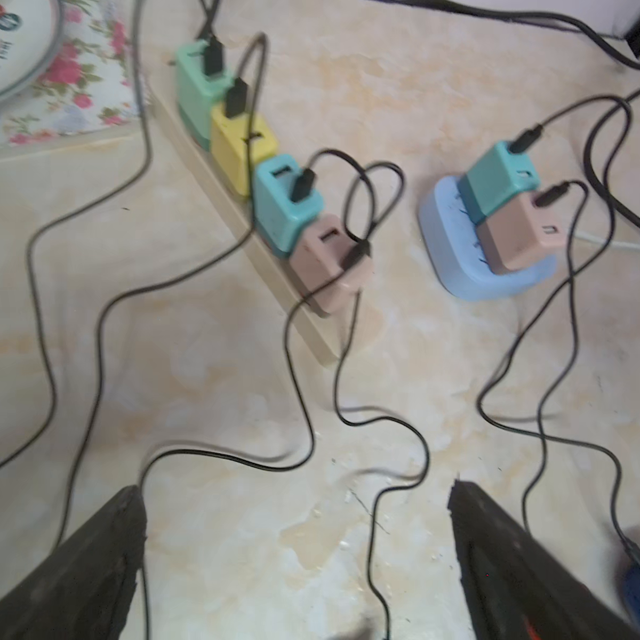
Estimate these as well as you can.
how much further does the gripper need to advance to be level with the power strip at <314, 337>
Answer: around 141 mm
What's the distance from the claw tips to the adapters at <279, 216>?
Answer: around 142 mm
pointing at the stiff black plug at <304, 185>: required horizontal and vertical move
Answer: 7 mm right / 57 mm up
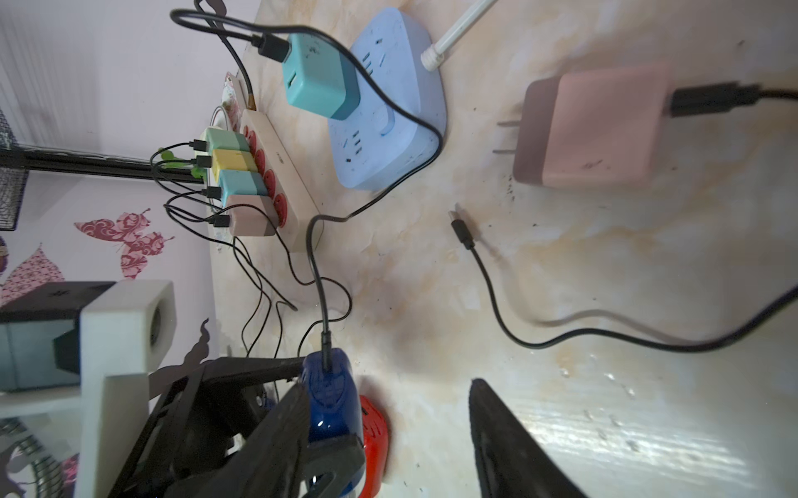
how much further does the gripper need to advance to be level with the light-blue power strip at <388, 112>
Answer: around 132 mm
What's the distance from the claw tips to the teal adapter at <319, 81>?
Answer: around 177 mm
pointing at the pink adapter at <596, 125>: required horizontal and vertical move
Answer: 78 mm right / 77 mm up
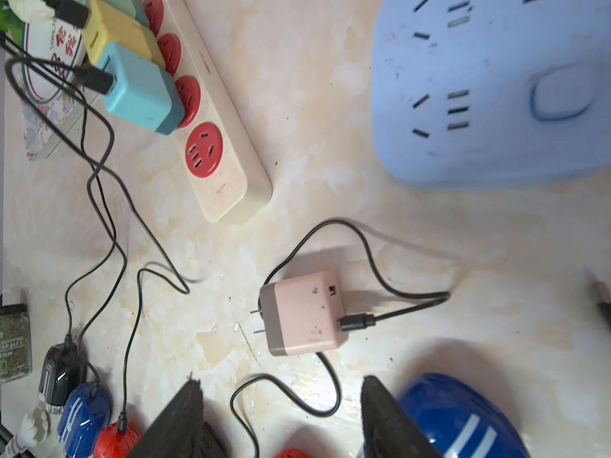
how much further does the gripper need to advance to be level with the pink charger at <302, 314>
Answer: around 62 mm
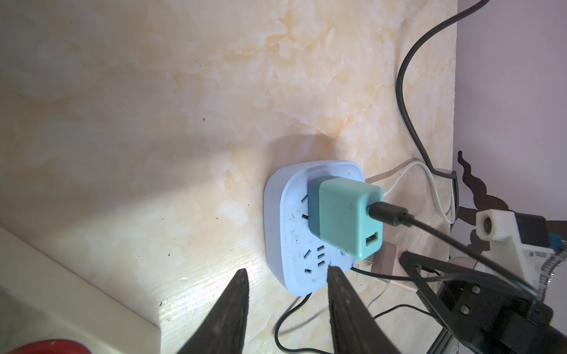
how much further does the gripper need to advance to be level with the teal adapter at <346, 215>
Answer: around 33 mm
